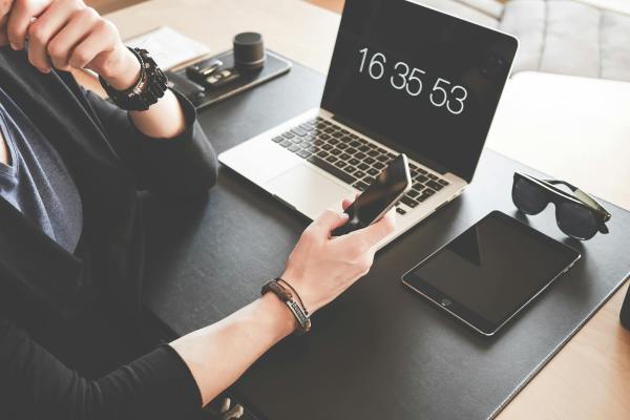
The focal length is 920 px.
- Actual length of the tablet, please. Use centimeters. Just the number.
= 21.1
- What's the span of the sunglasses along its longest direction (centimeters)? Just the number.
= 13.4
- Looking at the tablet, how wide is it (centimeters)? Just the number.
= 13.1
- Say the depth of the laptop keyboard. Use centimeters. Just the number.
= 132.4
